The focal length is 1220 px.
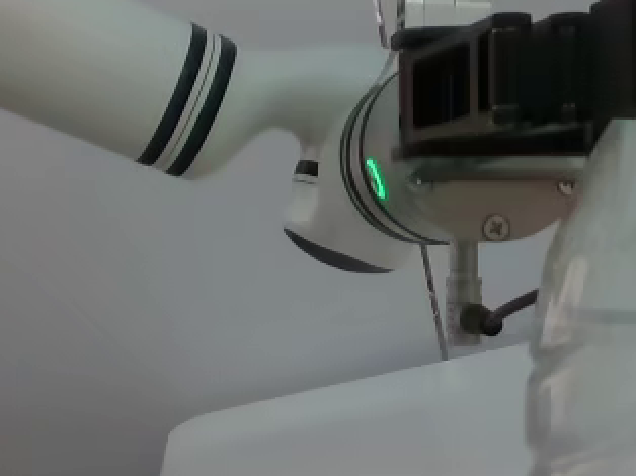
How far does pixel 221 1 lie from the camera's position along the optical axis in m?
0.799

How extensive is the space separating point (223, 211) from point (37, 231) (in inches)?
4.73

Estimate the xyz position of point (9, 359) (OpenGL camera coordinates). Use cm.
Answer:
(-20.3, -8.0, -84.5)

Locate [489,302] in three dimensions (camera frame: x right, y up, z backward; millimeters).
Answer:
(121, -46, -863)

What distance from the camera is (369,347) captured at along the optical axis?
860 mm

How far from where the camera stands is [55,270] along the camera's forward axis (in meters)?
0.833

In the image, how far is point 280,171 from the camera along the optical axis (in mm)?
827

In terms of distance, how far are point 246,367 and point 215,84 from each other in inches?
17.13

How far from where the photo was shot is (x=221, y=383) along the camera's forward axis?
33.77 inches

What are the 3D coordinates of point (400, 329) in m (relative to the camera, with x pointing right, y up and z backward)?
(0.057, -0.064, -0.859)

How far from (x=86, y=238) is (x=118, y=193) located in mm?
37

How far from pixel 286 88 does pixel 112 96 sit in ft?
0.204

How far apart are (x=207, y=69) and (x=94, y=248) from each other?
406mm

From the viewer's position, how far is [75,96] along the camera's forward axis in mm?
435

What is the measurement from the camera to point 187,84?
0.442m

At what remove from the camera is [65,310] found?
2.756 ft

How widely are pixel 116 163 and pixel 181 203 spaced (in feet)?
0.161

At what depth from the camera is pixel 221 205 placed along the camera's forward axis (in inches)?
32.68
